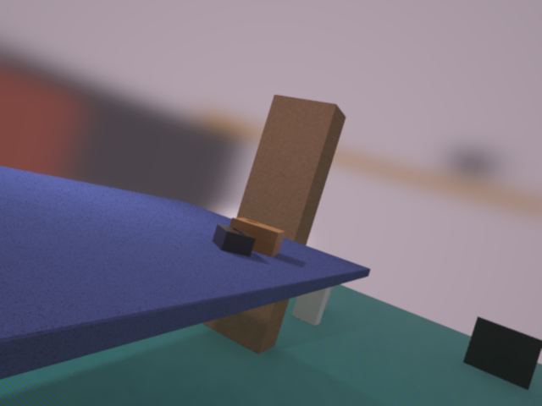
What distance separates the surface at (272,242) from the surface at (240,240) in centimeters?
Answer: 11.9 cm.
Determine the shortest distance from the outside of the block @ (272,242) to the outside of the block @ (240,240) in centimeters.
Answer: 2.0 cm.
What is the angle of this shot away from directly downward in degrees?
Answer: 89 degrees.
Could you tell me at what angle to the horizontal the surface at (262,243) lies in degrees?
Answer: 90 degrees.
